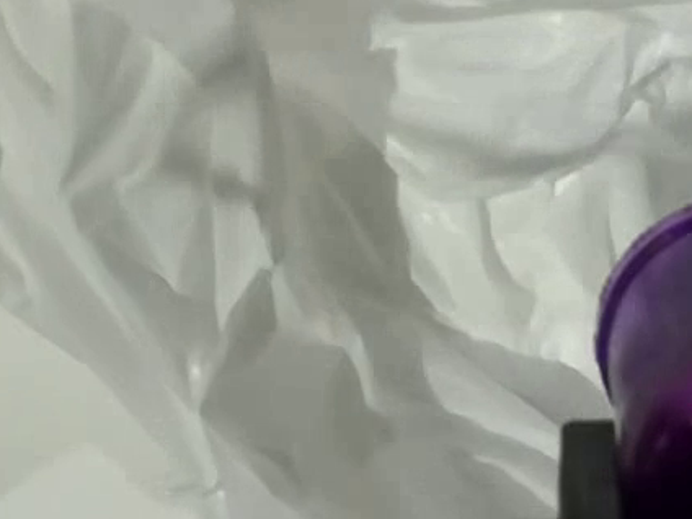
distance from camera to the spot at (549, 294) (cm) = 24.9
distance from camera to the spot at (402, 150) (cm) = 25.2
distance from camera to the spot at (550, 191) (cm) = 25.3
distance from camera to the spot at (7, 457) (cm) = 35.2
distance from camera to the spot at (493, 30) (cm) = 24.0
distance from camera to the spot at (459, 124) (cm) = 24.9
